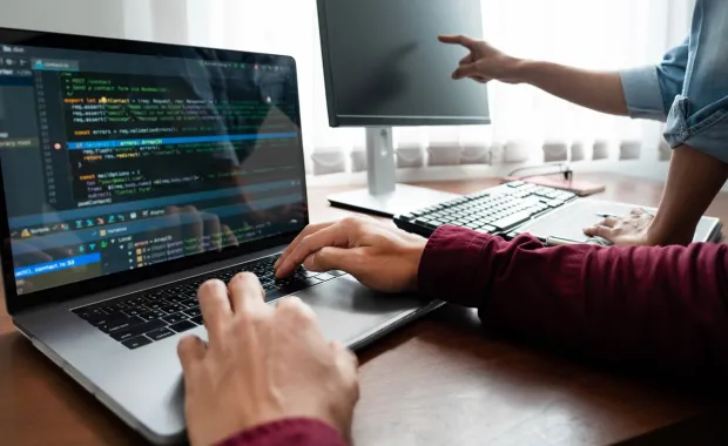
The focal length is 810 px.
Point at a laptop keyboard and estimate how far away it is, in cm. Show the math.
Pixel: (183, 303)
Edge pixels: (92, 324), (343, 272)
Apparent span = √((343 - 92)² + (324 - 272)²) = 256 px
Physical span ≈ 23.0 cm
Depth = focal length · physical span / apparent span = 810 · 23.0 / 256 = 72.8 cm
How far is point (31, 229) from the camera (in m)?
0.733
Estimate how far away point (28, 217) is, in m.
0.732
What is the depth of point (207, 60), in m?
0.852
